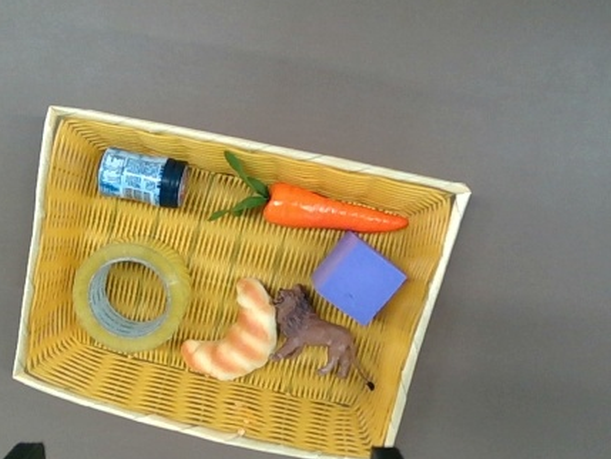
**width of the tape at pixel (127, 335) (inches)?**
5

